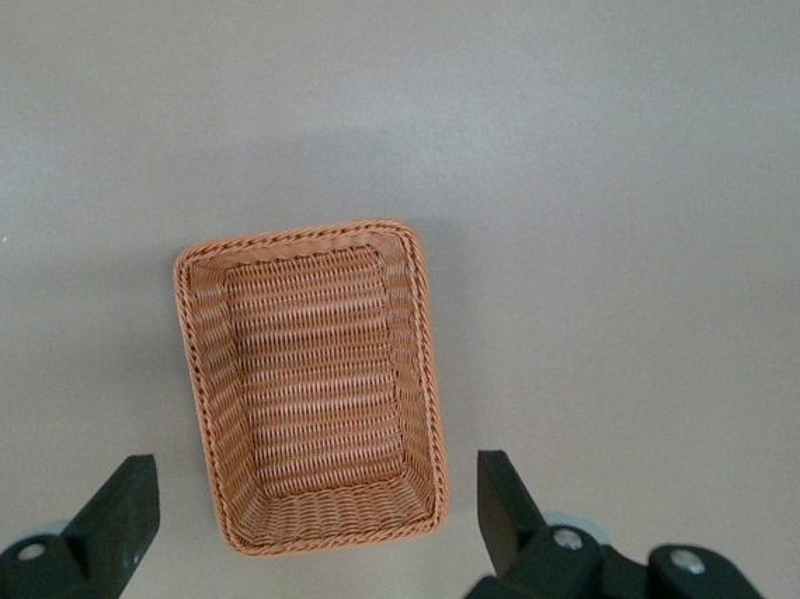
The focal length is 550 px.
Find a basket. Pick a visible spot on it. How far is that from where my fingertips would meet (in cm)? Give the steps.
Where the fingertips would meet: at (318, 462), depth ≈ 16.4 cm
Basket: at (305, 321), depth ≈ 58.9 cm
Ahead = object depth - fingertip depth = 58.9 - 16.4 = 42.5 cm
Right of the fingertips ≈ -4.2 cm
Down from the fingertips ≈ 0.2 cm
Distance = sqrt(ahead^2 + right^2 + down^2) = sqrt(42.5^2 + (-4.2)^2 + 0.2^2) = 42.7 cm
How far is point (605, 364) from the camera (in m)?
0.605
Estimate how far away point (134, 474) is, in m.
0.135
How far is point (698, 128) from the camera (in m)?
0.570
